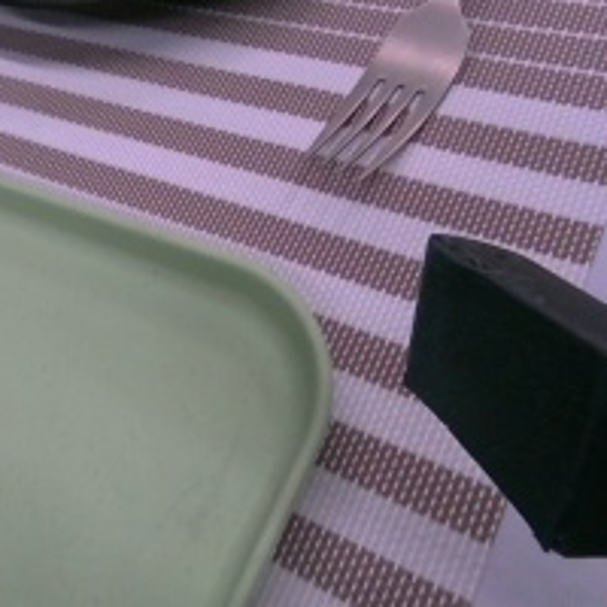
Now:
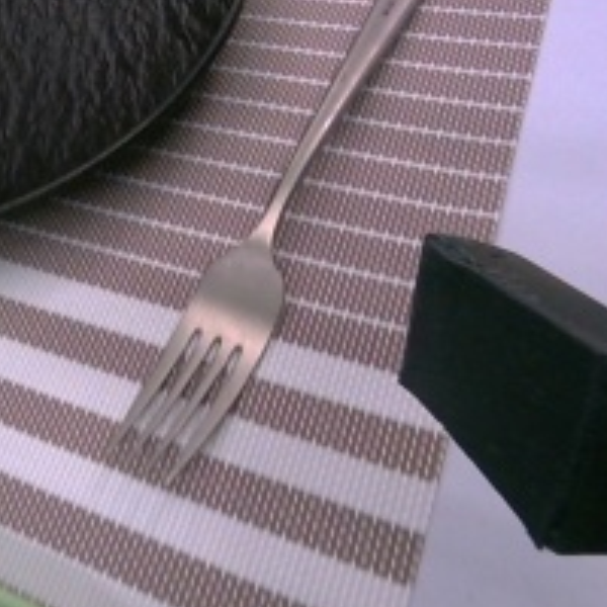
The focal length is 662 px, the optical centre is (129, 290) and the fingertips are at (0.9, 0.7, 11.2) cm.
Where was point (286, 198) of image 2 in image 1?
out of view
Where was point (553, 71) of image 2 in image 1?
out of view
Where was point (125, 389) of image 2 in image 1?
[311, 127]
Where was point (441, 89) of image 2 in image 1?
out of view
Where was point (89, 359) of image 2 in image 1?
[277, 106]
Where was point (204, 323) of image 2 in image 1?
[387, 75]
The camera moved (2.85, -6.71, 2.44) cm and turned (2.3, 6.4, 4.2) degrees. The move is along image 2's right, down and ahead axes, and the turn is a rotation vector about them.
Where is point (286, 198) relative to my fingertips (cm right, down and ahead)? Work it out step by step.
In image 1: out of view, so can't triangulate
Depth by eye ≈ 17.3 cm
Right of the camera = (x - centre x) · depth / focal length = (286 - 129) · 17.3 / 662 = 4.1 cm
Down from the camera = (y - centre y) · depth / focal length = (198 - 290) · 17.3 / 662 = -2.4 cm
From the fingertips = (right, down, depth) - fingertips = (4.1, -2.4, 17.3) - (0.9, 0.7, 11.2) = (3.2, -3.1, 6.1) cm
Between the fingers? no
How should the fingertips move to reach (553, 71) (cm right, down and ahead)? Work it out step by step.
In image 1: out of view, so can't triangulate
Depth by eye ≈ 18.8 cm
Right of the camera ≈ 12.2 cm
Down from the camera ≈ -6.3 cm
From the fingertips = (right, down, depth) - fingertips = (12.2, -6.3, 18.8) - (0.9, 0.7, 11.2) = (11.3, -7.0, 7.6) cm
Between the fingers? no
